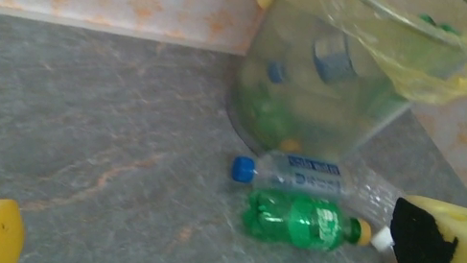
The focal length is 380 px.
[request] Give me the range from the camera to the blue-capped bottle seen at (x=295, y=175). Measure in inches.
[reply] 18.7 inches.
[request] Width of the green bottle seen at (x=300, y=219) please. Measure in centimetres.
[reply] 6.0 centimetres.
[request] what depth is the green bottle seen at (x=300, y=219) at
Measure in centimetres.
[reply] 43.0 centimetres.
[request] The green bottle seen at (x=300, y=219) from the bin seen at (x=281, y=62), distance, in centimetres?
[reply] 18.7 centimetres.
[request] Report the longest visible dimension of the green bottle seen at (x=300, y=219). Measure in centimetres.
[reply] 14.7 centimetres.
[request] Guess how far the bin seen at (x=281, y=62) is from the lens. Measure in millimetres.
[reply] 476 millimetres.
